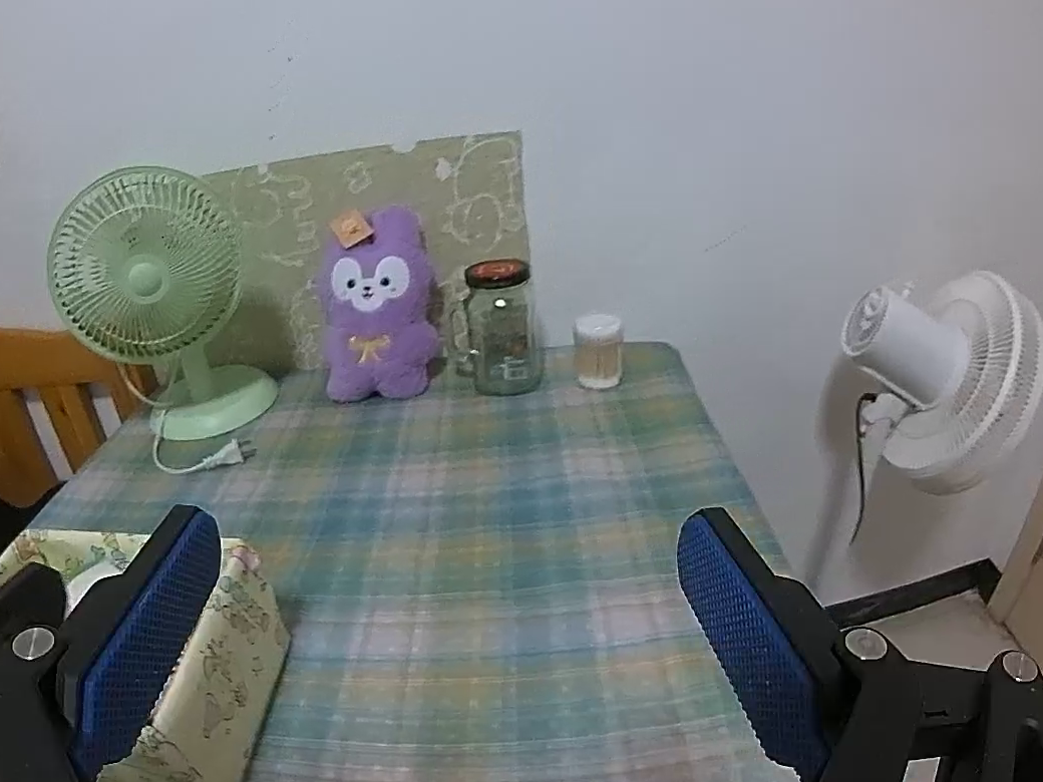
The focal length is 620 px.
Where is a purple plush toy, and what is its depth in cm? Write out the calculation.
Pixel: (377, 286)
Edge pixels: (370, 213), (383, 395)
Apparent span = √((383 - 370)² + (395 - 213)²) = 182 px
Physical span ≈ 21.9 cm
Depth = focal length × physical span / apparent span = 620 × 21.9 / 182 = 74.6 cm
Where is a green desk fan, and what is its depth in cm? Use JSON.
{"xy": [142, 259], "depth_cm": 56.8}
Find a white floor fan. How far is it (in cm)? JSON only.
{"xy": [962, 363], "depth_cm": 54.7}
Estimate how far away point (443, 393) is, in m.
0.723
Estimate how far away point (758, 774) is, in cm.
24.4
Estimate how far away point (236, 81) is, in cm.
69.3
